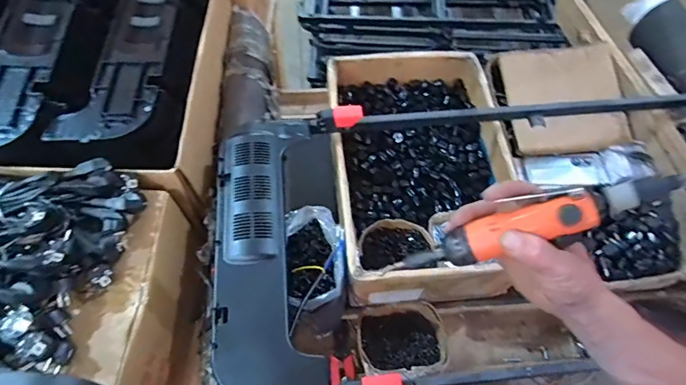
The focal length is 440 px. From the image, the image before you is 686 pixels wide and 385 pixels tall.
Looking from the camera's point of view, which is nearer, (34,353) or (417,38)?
(34,353)

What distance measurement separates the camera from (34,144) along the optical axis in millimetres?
712

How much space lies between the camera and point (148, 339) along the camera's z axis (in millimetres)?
657

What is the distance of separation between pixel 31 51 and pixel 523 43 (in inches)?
62.92

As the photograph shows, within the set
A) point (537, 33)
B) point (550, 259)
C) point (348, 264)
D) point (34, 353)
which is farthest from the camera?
point (537, 33)

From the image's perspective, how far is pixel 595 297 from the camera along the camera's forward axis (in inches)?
16.40

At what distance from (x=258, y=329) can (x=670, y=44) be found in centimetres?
117.3

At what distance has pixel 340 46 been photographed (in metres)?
1.664

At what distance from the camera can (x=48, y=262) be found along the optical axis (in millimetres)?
583

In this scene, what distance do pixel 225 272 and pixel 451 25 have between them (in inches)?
53.53

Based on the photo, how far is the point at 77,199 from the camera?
655mm

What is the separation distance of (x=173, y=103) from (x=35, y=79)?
0.231 m

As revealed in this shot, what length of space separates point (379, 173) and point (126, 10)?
2.039ft

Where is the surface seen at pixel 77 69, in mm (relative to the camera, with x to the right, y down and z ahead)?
(-516, -240, 847)

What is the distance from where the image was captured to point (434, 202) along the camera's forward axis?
0.970 m

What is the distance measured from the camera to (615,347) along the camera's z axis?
438 millimetres

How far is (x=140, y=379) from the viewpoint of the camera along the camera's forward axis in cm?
63.5

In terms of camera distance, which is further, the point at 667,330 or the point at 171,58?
the point at 667,330

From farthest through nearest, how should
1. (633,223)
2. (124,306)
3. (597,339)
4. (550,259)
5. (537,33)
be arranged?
(537,33) → (633,223) → (124,306) → (597,339) → (550,259)

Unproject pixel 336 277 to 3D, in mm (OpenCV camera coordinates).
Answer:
(-11, 145, 741)

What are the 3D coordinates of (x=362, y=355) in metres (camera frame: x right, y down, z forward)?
(0.035, 0.297, 0.796)

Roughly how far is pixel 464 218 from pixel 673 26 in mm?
1002

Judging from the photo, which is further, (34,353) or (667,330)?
(667,330)
